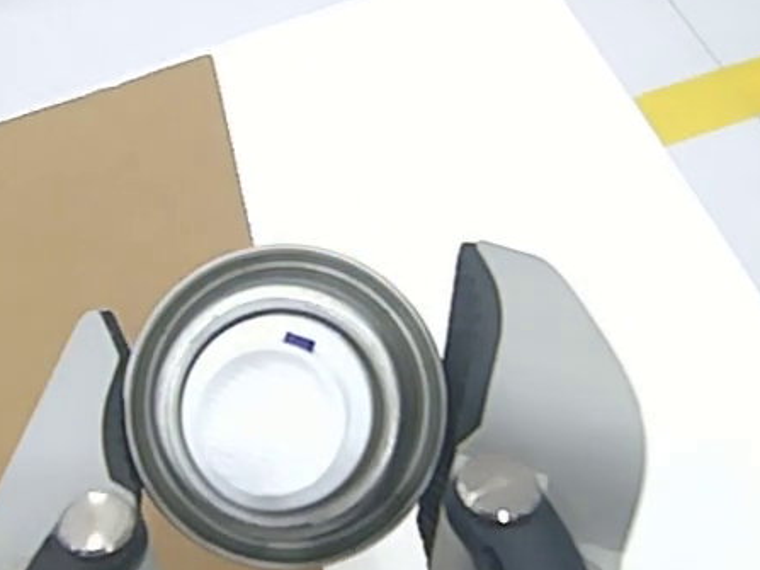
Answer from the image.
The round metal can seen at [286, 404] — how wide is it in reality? Approximately 3.9 cm.
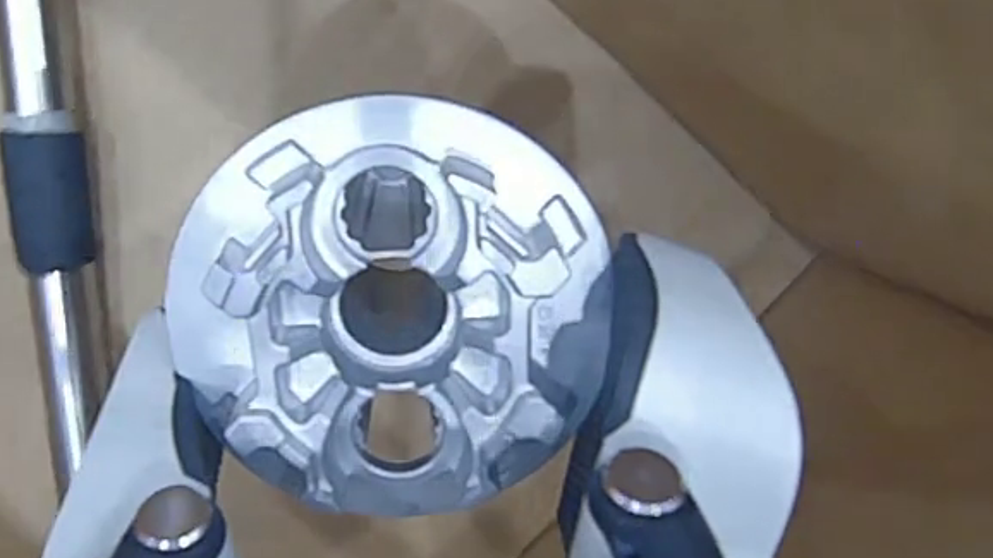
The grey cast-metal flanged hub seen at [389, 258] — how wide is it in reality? Approximately 5.7 cm.
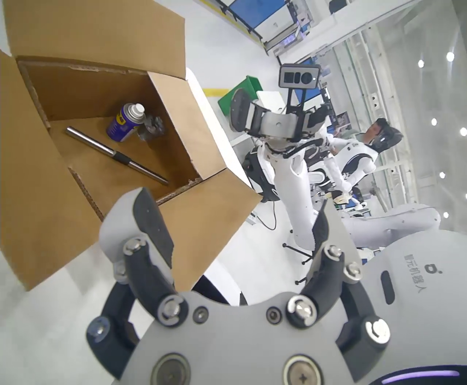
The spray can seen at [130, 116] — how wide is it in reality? Approximately 4.0 cm.
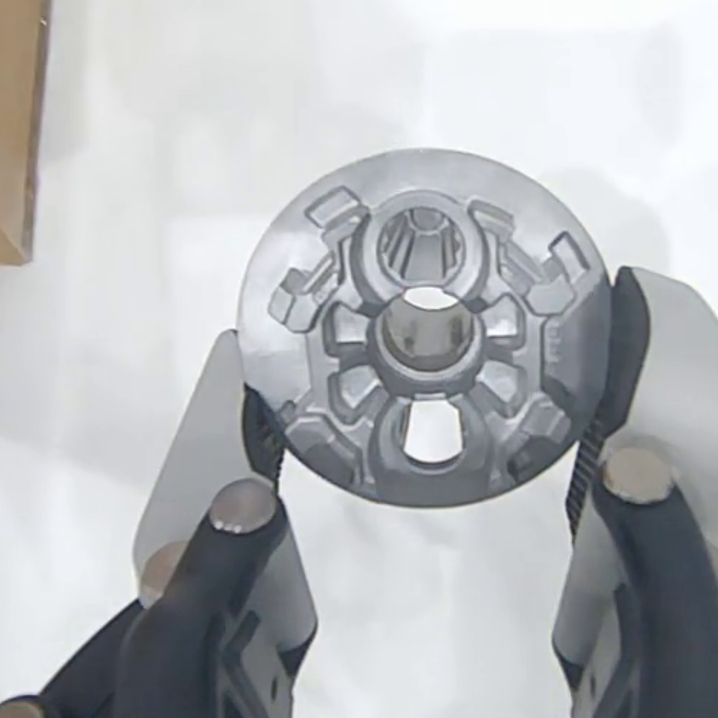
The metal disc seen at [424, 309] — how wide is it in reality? Approximately 5.7 cm.
